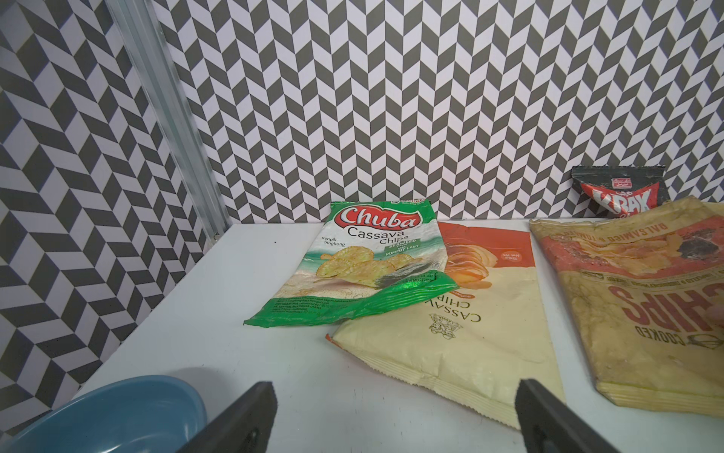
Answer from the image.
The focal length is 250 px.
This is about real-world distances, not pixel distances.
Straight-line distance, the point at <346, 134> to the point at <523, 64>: 29.1 centimeters.
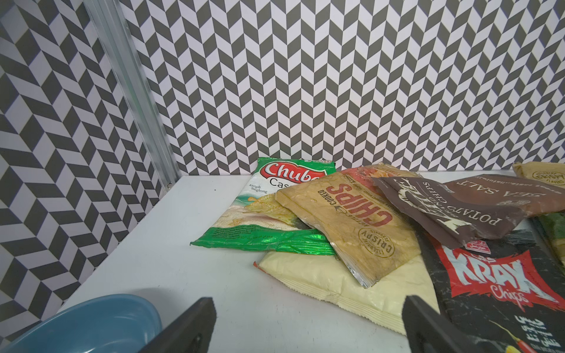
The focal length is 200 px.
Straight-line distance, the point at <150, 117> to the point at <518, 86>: 79.8 centimeters.
